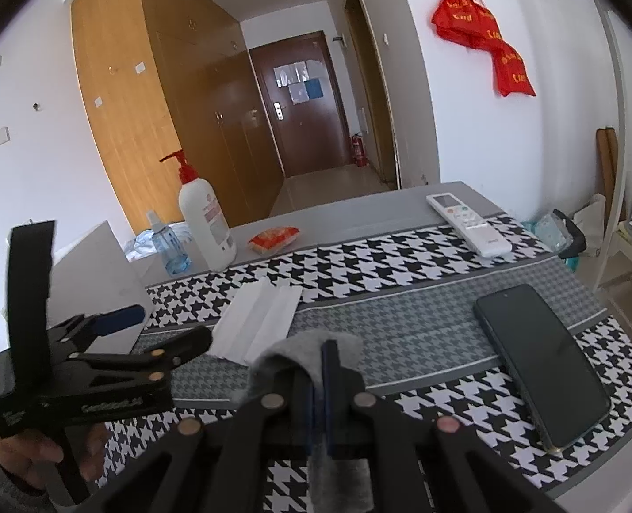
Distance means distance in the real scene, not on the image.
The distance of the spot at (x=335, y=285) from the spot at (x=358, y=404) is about 24 centimetres.
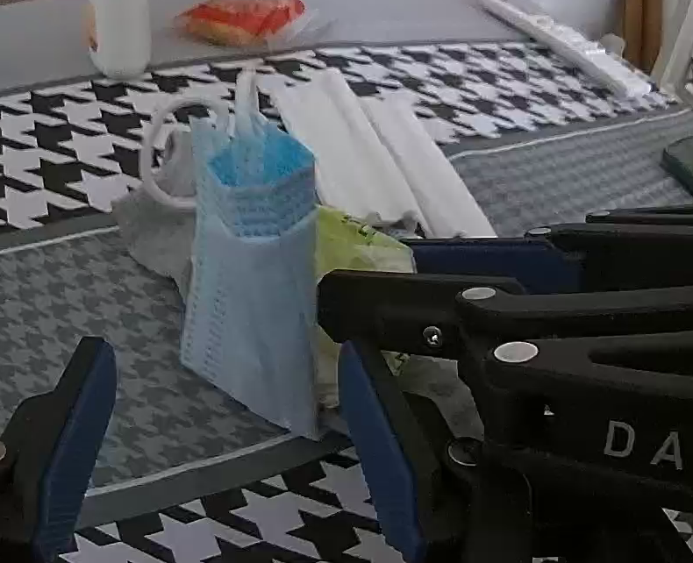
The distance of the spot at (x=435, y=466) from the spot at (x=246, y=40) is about 30 centimetres.
